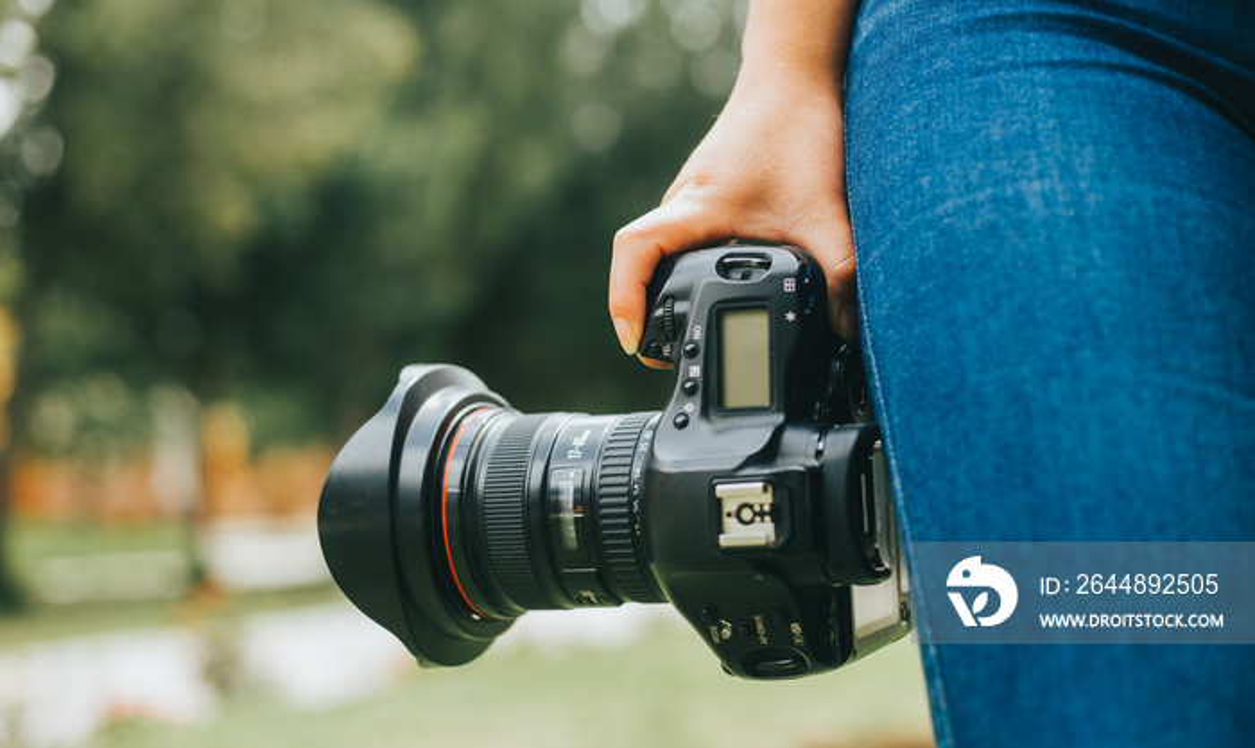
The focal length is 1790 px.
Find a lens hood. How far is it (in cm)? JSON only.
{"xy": [404, 517], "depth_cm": 73.1}
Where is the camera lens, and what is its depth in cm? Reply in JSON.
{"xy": [484, 513], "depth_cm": 73.6}
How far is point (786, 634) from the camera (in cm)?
64.6
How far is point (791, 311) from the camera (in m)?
0.630
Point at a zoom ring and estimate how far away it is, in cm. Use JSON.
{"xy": [511, 513], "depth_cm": 73.5}
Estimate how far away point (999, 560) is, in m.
0.516
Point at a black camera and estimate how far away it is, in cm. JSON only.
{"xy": [642, 488], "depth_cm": 62.7}
